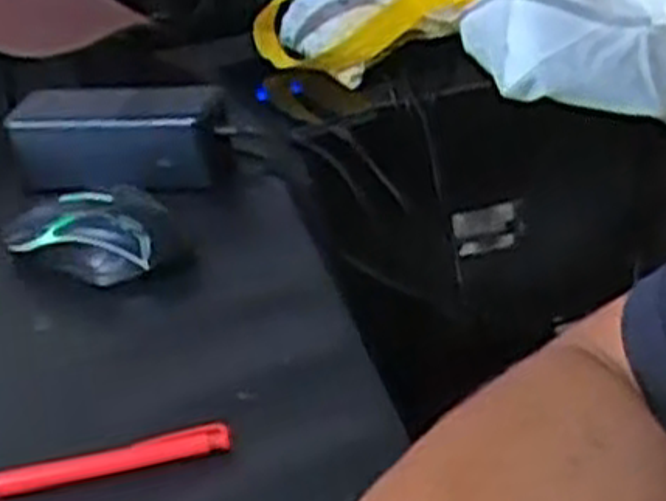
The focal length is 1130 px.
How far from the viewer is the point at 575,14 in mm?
825

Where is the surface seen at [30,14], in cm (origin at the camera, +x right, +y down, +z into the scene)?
(-21.1, -16.5, 80.5)

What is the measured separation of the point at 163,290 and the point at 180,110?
14.5 cm

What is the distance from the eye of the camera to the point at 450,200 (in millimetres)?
874

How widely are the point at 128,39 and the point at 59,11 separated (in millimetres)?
85

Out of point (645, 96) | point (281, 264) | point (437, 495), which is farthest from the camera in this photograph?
point (645, 96)

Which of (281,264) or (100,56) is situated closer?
(281,264)

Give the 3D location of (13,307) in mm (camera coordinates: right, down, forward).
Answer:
(-160, 29, 582)

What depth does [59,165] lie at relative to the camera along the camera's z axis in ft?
2.274

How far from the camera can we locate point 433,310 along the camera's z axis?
897 millimetres

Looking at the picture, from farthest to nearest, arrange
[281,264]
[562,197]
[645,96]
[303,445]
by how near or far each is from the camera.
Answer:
[562,197] → [645,96] → [281,264] → [303,445]

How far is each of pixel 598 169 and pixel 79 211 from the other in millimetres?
535

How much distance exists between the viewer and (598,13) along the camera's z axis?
82.7 centimetres

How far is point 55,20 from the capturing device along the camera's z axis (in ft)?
2.661

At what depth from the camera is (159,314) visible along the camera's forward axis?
0.576 meters

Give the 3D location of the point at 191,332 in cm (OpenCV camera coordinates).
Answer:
(-6.9, 4.0, 56.2)

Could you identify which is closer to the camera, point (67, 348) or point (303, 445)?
point (303, 445)

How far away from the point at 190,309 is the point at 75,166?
16.0cm

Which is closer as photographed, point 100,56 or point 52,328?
point 52,328

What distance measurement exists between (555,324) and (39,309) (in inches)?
20.89

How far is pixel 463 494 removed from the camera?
0.327m

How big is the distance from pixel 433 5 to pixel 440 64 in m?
0.051

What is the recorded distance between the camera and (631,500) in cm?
33.6
